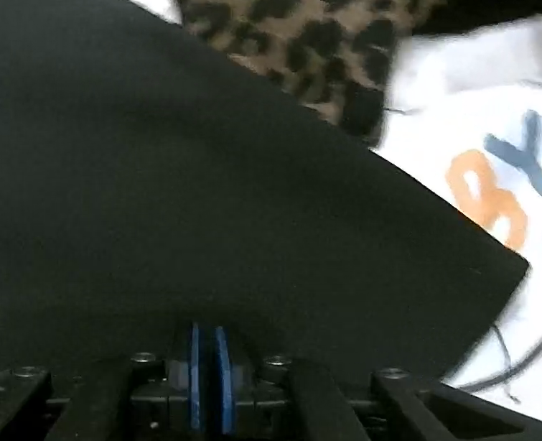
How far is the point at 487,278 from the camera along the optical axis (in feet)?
0.597

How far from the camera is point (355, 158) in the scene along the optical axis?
0.665ft

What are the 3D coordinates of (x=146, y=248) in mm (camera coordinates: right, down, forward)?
(-47, 11, 199)

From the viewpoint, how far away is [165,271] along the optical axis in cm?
19.3

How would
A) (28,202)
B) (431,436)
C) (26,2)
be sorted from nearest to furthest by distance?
(431,436)
(28,202)
(26,2)

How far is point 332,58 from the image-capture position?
0.718 ft

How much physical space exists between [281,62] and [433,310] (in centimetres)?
12.8

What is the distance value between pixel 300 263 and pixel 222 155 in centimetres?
5.6

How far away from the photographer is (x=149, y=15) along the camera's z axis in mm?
256

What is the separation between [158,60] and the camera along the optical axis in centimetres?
23.9

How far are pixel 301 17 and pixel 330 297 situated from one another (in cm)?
12.8

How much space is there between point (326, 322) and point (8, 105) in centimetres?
19.1

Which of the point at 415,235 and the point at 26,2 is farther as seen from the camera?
the point at 26,2

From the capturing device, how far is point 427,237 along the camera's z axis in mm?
190

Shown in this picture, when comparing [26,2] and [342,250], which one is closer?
[342,250]

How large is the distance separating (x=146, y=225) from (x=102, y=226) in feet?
0.062

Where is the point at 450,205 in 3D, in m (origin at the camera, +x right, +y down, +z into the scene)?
(0.068, -0.006, 0.195)

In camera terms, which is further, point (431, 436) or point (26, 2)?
point (26, 2)

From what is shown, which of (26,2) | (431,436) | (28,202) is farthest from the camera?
(26,2)

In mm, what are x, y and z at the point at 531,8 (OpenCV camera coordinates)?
(140, -109, 243)

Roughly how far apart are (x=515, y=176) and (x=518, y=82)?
0.179 ft

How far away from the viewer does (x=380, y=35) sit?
21.2 cm

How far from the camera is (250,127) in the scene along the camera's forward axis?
21.4 centimetres
